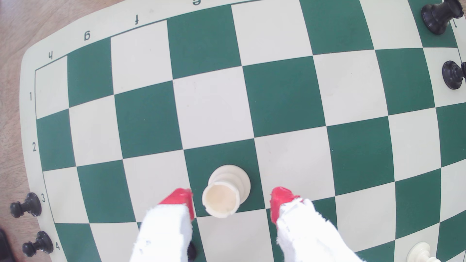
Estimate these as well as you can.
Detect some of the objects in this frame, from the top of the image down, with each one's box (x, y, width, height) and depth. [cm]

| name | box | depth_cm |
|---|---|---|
| green white chessboard | [20, 0, 446, 262] | 15.0 |
| black plastic object | [442, 61, 24, 29] | 13.6 |
| white chess pawn | [202, 165, 49, 53] | 12.4 |
| black chess piece | [10, 192, 32, 26] | 15.8 |
| black chess piece | [22, 231, 32, 26] | 15.8 |

